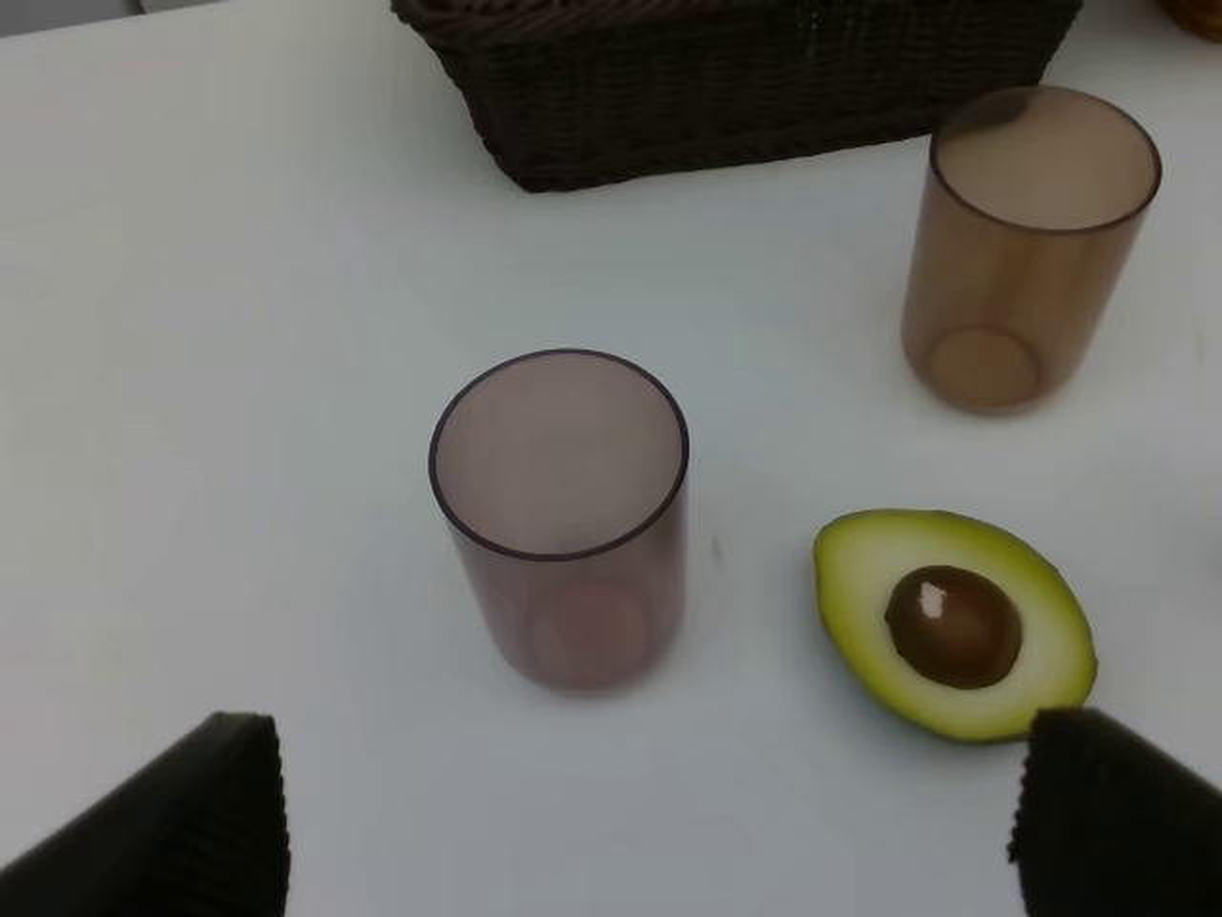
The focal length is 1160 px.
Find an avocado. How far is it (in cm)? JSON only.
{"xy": [955, 623], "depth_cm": 34.0}
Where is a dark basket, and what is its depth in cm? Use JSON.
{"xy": [764, 94], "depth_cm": 48.9}
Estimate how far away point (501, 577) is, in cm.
31.9
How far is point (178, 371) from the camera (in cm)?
47.4
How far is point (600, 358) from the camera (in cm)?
34.0
